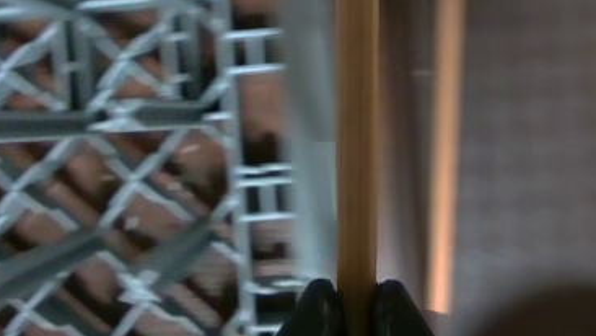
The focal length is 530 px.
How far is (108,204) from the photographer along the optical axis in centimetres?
25.8

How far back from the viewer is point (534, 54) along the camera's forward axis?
0.237 metres

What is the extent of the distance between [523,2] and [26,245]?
263 millimetres

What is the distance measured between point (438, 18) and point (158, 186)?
151 millimetres

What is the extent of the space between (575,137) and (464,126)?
2.10 inches

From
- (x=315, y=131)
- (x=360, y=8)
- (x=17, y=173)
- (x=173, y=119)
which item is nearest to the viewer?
(x=360, y=8)

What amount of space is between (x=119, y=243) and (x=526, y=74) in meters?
0.207

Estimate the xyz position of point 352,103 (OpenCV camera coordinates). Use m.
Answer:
(0.009, -0.011, 0.089)

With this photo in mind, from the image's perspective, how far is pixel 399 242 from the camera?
0.824ft

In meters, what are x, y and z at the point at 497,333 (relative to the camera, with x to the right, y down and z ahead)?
(0.096, 0.079, 0.253)

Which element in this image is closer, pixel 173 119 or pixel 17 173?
pixel 173 119

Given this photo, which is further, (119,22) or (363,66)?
(119,22)

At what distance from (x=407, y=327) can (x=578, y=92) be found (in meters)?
0.207

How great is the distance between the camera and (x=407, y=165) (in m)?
0.247

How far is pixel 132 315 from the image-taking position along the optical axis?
0.846 feet

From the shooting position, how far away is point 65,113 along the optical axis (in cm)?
23.5

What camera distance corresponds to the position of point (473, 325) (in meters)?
0.253

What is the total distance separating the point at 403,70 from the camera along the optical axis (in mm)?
243

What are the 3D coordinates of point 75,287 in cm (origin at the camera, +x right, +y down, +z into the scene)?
(-10.3, 5.5, 26.2)

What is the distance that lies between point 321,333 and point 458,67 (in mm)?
192

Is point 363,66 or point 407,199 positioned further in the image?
point 407,199

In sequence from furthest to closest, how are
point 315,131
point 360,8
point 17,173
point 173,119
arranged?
point 17,173, point 173,119, point 315,131, point 360,8

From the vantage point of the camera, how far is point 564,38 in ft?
0.771
